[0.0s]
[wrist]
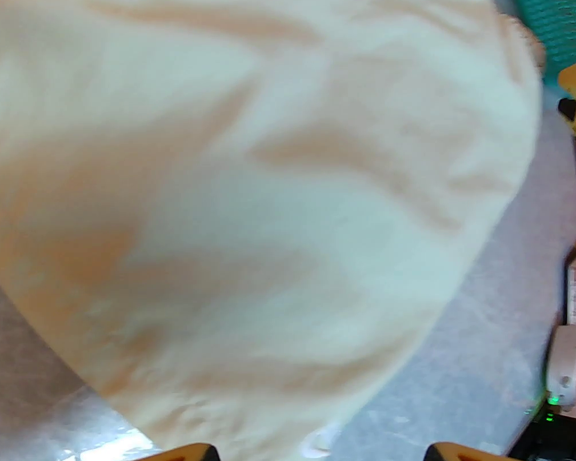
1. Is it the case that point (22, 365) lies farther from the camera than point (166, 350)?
No
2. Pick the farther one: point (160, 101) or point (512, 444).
Point (512, 444)
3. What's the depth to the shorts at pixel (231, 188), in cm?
14.1 centimetres
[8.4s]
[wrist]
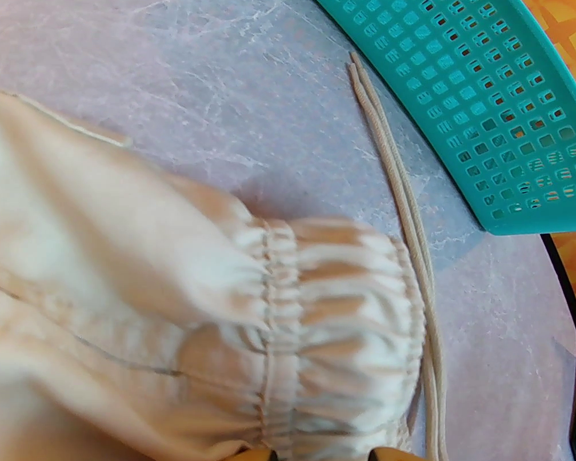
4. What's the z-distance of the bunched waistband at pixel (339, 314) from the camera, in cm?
9.8 centimetres
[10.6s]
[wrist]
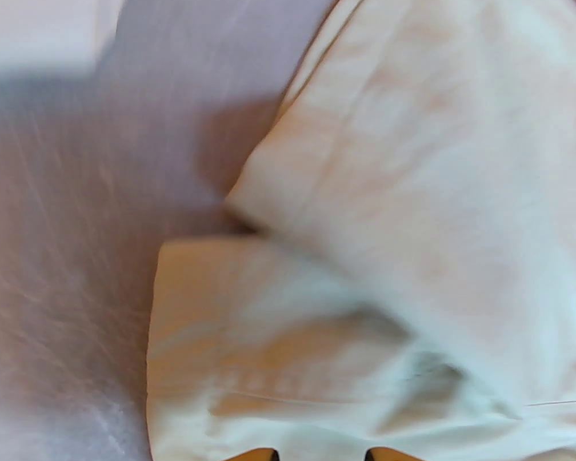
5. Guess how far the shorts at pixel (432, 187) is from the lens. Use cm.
14.7 centimetres
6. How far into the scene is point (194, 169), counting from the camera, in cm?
11.8 centimetres
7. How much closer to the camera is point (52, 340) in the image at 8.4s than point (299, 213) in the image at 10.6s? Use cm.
5.2 centimetres
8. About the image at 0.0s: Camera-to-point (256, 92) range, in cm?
14.6 centimetres
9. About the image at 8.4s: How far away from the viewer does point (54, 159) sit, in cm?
8.1 centimetres
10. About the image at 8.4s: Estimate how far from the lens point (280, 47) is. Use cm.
17.2 centimetres
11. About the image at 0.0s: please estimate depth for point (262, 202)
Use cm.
14.6 centimetres
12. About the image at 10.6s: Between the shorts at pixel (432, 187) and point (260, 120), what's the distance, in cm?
7.3 centimetres
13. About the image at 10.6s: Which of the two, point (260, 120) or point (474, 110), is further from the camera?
Point (474, 110)
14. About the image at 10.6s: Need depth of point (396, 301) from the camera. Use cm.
13.3 centimetres
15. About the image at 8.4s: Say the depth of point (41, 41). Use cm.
9.8 centimetres
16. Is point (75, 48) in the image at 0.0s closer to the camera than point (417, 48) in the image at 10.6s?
Yes
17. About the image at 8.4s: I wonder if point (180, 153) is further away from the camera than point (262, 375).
Yes
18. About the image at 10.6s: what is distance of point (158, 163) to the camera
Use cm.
11.4 centimetres
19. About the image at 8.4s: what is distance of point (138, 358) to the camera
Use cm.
8.7 centimetres
